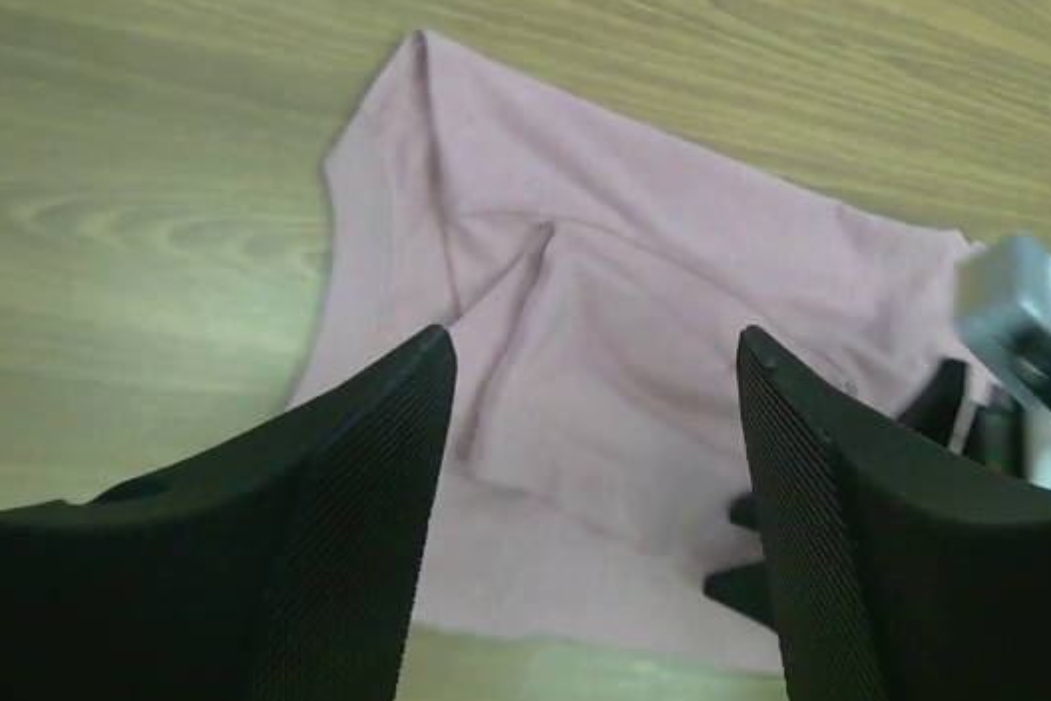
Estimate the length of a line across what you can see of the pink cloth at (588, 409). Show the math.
Physical size: about 23.5 cm
Opposite edges: (504, 634), (689, 144)
Size in pixels = sqrt((689 - 504)^2 + (634 - 144)^2) = 524 px
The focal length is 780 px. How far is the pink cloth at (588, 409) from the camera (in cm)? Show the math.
Depth = focal length * physical size / size in pixels = 780 * 23.5 / 524 = 35.0 cm
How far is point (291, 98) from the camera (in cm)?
32.4
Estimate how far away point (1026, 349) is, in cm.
21.5
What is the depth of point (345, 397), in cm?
10.5
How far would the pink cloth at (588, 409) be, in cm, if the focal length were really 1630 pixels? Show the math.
Depth = focal length * physical size / size in pixels = 1630 * 23.5 / 524 = 73.1 cm
